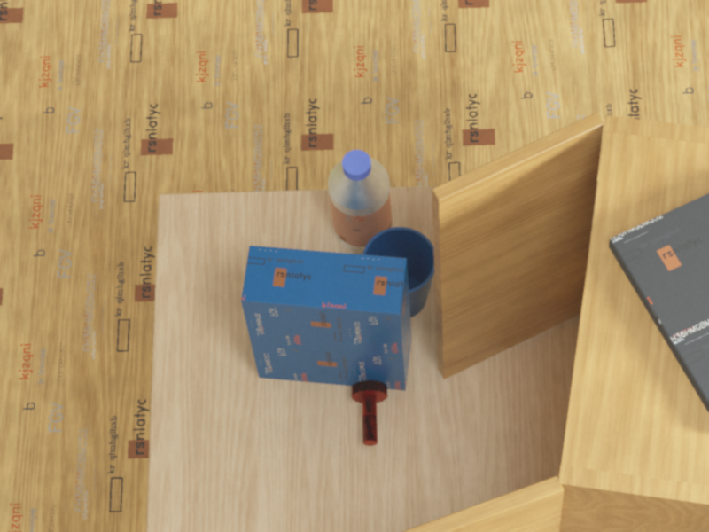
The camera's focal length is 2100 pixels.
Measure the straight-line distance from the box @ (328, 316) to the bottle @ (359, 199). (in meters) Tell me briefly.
Close to 0.18 m.

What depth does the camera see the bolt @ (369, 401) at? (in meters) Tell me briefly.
2.21 m, roughly.

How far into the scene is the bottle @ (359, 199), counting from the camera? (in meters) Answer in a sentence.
It's about 2.22 m away.

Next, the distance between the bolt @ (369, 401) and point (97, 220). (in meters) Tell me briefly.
About 1.05 m.

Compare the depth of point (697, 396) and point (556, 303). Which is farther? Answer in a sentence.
Point (556, 303) is the more distant one.

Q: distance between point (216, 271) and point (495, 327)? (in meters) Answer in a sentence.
I get 0.33 m.

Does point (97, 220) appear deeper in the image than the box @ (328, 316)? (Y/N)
Y

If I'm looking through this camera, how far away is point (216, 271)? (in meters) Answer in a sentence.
It's about 2.31 m away.

